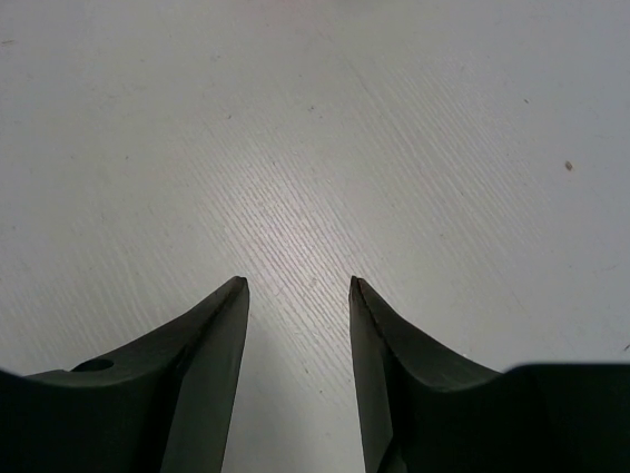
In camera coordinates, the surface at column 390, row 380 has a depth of 74 millimeters.
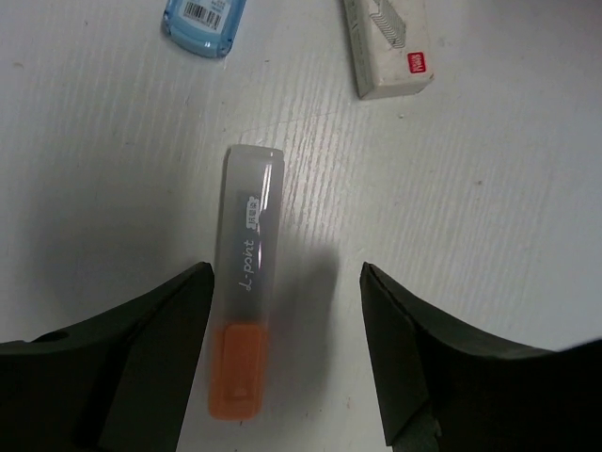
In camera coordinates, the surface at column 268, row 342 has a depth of 169 millimeters.
